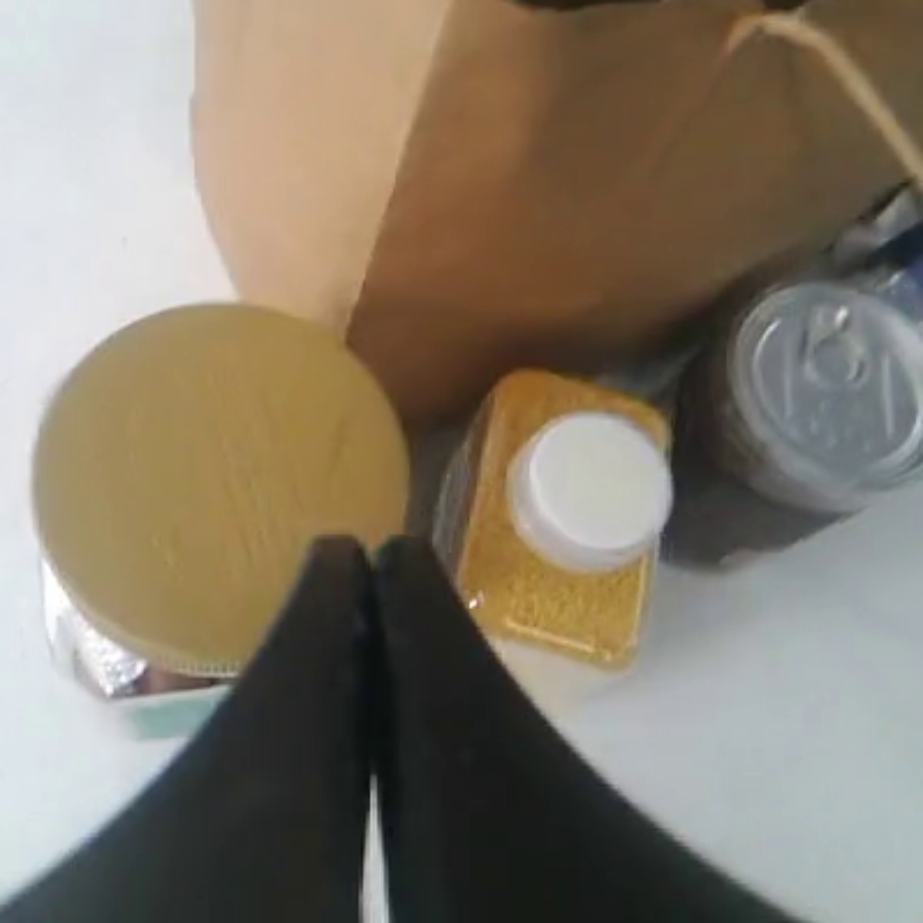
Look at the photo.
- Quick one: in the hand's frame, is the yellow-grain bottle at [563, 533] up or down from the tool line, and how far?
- Down by 8.0cm
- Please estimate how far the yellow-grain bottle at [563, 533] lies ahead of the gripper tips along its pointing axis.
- 14.9cm
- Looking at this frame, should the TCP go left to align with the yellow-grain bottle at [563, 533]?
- No
